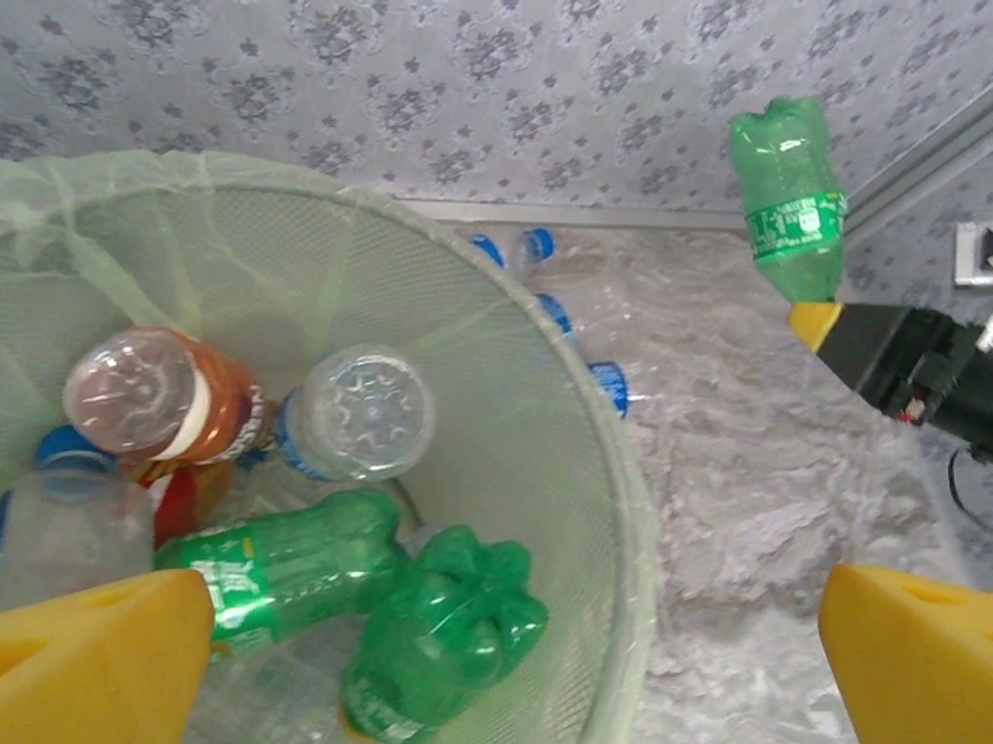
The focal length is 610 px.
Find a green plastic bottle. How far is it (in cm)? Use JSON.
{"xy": [795, 202], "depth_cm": 38.9}
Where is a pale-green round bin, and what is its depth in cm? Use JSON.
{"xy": [273, 262], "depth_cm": 26.2}
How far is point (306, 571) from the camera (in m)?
0.28
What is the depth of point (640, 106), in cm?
55.1
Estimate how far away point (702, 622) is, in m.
0.52
